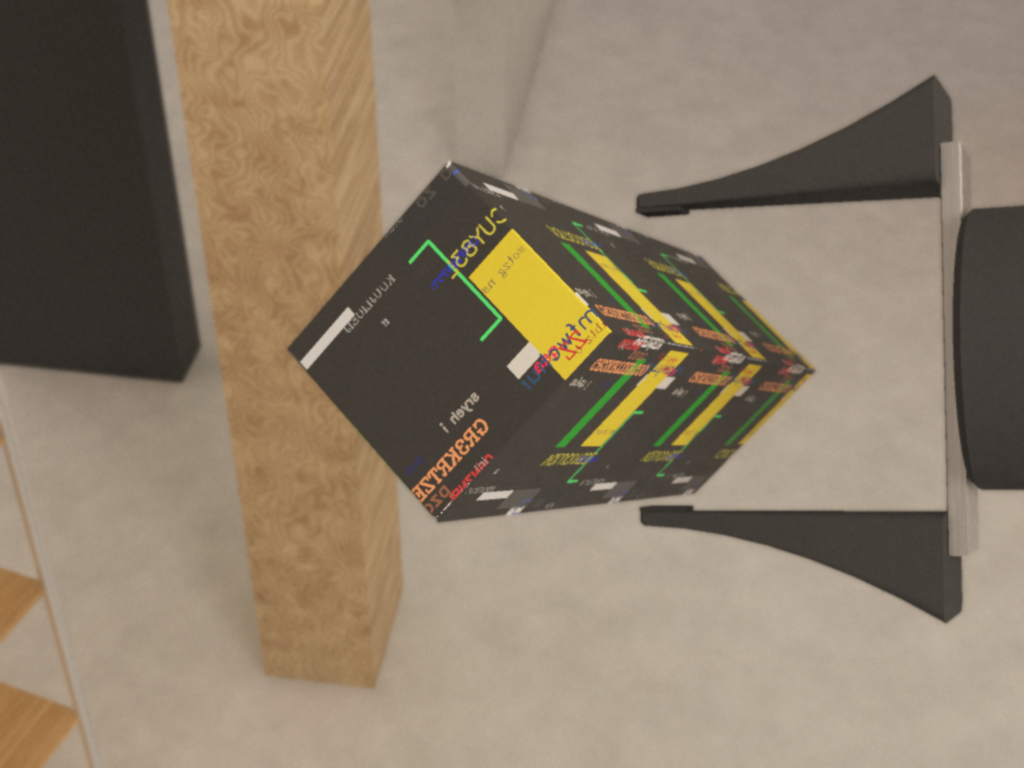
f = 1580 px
Relative to the camera, the box at x=541, y=356 sits at a depth of 38 centimetres.
Given the spot at pixel x=905, y=467 and the spot at pixel x=875, y=520, the farther one from the lens is the spot at pixel x=905, y=467.
Between the spot at pixel x=994, y=664 and the spot at pixel x=262, y=216, the object deeper in the scene is the spot at pixel x=994, y=664.
In the real scene, the box at x=541, y=356 and the spot at pixel x=215, y=566 are separated by 159 centimetres, point to point.
From the viewpoint of this photo, the spot at pixel x=613, y=663 is 179 centimetres away.
The spot at pixel x=870, y=505 is at a depth of 199 centimetres.
Taking depth into account, the spot at pixel x=994, y=664 and the spot at pixel x=262, y=216 are 99 centimetres apart.
